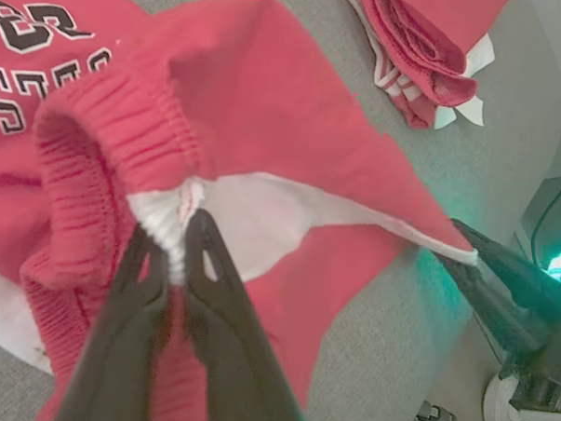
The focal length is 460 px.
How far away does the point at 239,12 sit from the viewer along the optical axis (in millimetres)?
125

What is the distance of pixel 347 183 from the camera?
0.198 meters

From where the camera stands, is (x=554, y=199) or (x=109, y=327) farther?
(x=554, y=199)

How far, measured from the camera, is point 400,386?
0.325m

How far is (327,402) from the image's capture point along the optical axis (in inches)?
10.48

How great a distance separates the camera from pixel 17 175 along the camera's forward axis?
140 mm

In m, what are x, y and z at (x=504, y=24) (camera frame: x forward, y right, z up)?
(0.483, 0.214, 0.181)

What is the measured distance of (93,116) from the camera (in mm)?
88

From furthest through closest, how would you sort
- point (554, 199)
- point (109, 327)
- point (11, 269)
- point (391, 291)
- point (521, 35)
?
point (554, 199) → point (521, 35) → point (391, 291) → point (11, 269) → point (109, 327)

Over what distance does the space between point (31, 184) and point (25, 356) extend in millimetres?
63

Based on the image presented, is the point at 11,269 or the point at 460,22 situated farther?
the point at 460,22

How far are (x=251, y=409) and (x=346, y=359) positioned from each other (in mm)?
226

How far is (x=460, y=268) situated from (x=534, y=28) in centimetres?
38.0

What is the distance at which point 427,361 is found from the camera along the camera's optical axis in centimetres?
35.3

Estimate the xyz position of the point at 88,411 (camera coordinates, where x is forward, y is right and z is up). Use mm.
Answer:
(58, -25, -27)

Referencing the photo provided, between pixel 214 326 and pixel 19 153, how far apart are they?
0.108 metres

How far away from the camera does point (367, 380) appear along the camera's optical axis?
0.964 ft

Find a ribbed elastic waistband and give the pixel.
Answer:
(101, 145)
